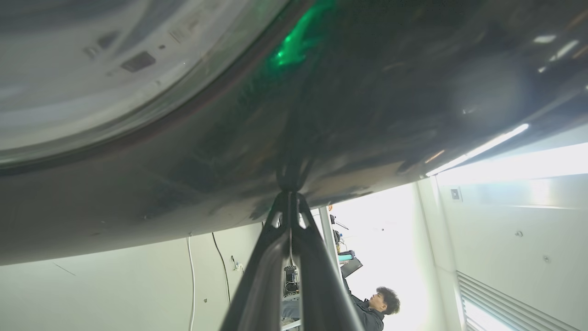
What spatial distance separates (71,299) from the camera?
479 mm

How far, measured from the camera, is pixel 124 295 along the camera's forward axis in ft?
2.074

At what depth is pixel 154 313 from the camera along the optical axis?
726 millimetres

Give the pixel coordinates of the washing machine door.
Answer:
(368,115)

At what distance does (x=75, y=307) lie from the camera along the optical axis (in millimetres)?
480

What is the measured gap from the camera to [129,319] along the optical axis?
617 millimetres

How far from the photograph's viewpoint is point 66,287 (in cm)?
47.8
